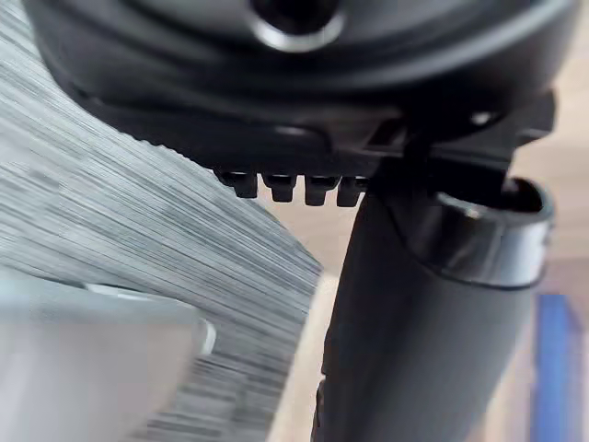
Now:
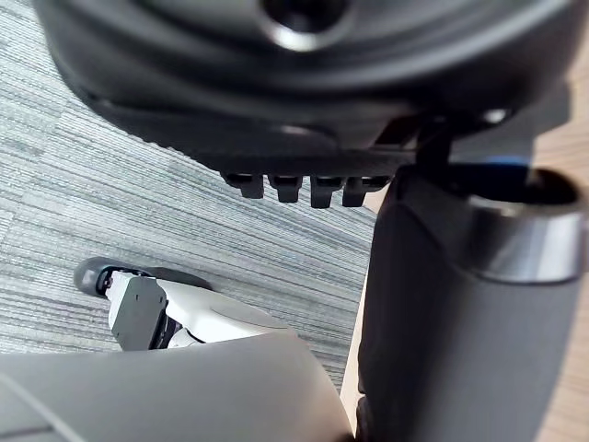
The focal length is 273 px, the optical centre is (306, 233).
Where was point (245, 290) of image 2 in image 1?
[210, 319]
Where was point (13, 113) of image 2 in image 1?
[42, 150]
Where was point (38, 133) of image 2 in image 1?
[60, 170]
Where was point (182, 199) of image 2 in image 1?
[171, 237]
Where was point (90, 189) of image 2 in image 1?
[96, 220]
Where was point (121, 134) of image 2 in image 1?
[131, 180]
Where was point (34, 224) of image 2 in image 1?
[40, 244]
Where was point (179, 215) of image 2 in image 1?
[166, 250]
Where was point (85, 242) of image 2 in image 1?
[81, 264]
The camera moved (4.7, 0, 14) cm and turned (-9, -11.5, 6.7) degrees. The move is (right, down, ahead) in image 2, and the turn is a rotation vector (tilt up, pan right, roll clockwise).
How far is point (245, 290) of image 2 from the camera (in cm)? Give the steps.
Same point in image 1: (210, 319)
Lens distortion: small
With the camera's turn undone = (210, 319) rotated by (9, 11.5, -6.7) degrees = (278, 278)
Parallax in x = 278 − 245 = 33 px
Pixels from centre = 278 − 306 = -28 px
Depth = (focal length × move right − pixels from centre × move ahead) ÷ parallax = (273 × 4.7 − (-28) × 14) ÷ 33 = (1283.1 − (-392)) ÷ 33 = 1675.1 ÷ 33 = 50.8 cm
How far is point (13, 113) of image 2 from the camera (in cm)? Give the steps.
Same point in image 1: (42, 150)
Lens distortion: too large to triangulate
Depth ≈ 37.3 cm
